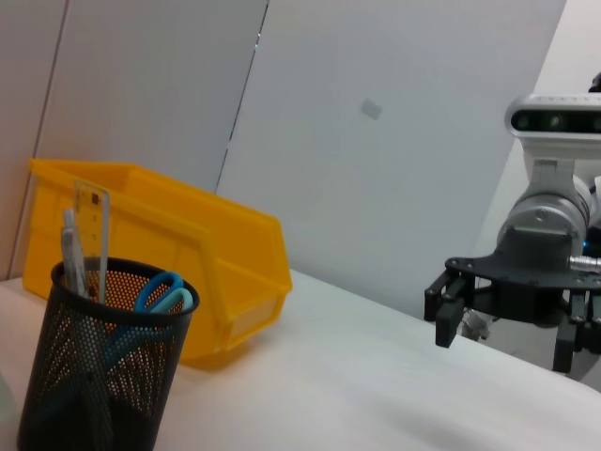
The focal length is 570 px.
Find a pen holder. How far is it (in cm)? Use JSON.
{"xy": [107, 357], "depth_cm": 30.1}
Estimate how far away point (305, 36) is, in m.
0.837
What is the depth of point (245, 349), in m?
0.544
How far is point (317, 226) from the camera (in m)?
0.867
